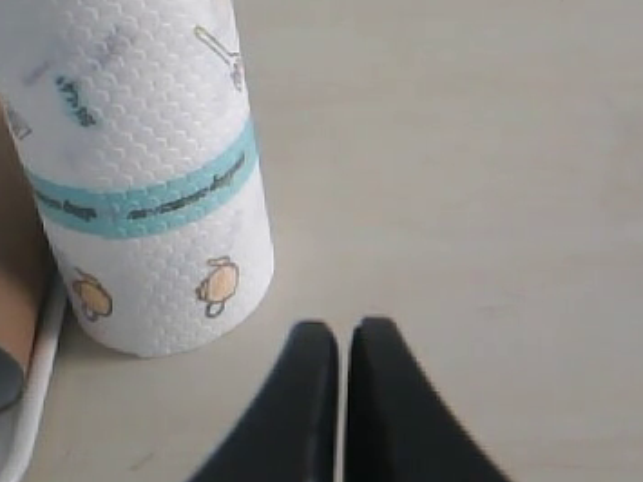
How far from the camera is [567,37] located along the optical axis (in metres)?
0.48

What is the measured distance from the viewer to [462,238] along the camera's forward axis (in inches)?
14.75

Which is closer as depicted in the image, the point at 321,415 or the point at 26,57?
the point at 321,415

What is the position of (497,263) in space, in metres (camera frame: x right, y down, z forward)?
(0.071, 0.009, 0.361)

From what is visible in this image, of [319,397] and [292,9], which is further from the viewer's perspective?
[292,9]

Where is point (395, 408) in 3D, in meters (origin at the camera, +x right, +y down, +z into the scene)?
(0.008, 0.017, 0.093)

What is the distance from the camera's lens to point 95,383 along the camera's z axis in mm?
344

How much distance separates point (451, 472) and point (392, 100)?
0.39 m

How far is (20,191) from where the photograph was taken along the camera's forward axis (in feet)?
1.20

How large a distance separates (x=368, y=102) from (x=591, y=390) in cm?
20.1

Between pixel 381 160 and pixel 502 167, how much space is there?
0.06 meters

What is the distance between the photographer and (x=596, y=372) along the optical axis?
12.50 inches

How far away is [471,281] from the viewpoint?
0.36 metres

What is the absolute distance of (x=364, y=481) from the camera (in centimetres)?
9.1

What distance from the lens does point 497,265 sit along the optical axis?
0.36 metres

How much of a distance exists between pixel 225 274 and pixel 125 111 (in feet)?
0.28

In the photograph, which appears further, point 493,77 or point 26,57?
point 493,77

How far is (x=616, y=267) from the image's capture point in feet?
1.15

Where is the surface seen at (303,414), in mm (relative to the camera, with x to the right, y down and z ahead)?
(-2, 17, 92)

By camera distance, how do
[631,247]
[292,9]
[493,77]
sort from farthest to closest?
[292,9], [493,77], [631,247]

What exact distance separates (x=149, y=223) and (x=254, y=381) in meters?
0.07

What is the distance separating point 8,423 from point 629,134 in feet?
0.95

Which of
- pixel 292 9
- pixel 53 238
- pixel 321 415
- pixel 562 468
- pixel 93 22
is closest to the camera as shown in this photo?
pixel 321 415
